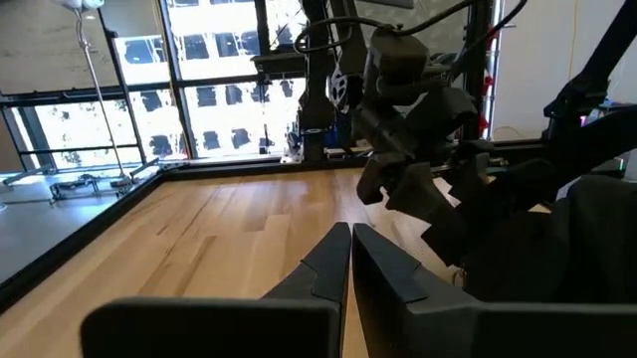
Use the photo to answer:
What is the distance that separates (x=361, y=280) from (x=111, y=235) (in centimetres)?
48.6

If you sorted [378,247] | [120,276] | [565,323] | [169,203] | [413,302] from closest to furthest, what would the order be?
[565,323] < [413,302] < [378,247] < [120,276] < [169,203]

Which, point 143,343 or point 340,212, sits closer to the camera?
point 143,343

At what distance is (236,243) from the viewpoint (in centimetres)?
41.7

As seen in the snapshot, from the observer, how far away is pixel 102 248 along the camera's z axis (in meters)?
0.427

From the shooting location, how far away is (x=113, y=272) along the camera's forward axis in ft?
1.226

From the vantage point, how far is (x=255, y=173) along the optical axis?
656 millimetres

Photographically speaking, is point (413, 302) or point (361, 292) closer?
point (413, 302)

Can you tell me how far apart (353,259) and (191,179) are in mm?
626

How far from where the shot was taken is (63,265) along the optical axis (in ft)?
1.303

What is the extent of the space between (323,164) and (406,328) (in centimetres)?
60.2

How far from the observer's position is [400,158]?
12.42 inches

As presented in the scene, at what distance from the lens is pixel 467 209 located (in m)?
0.292

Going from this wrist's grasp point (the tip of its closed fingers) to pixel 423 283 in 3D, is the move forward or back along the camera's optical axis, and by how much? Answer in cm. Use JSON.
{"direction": "back", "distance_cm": 4.6}

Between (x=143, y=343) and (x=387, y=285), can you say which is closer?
(x=143, y=343)

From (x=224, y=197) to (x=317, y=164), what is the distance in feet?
0.643

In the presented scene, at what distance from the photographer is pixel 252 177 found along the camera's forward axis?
0.640m

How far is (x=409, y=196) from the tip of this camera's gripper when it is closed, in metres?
0.217

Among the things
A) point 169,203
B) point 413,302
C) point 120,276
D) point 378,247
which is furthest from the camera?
point 169,203

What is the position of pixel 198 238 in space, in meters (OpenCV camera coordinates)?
(-0.167, 0.076, 0.436)

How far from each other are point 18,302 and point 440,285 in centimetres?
45.1

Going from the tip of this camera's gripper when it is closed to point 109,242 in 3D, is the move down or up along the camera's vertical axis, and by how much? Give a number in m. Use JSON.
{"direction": "down", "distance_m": 0.064}

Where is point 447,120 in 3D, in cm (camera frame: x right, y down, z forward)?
(12.5, -6.1, 31.9)

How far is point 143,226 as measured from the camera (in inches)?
18.80

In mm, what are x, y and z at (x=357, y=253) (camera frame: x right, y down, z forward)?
(10, 19, 88)

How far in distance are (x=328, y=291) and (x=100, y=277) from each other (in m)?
0.407

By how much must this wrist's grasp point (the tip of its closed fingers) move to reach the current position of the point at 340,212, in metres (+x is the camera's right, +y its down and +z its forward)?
(0.019, 0.026, 0.368)
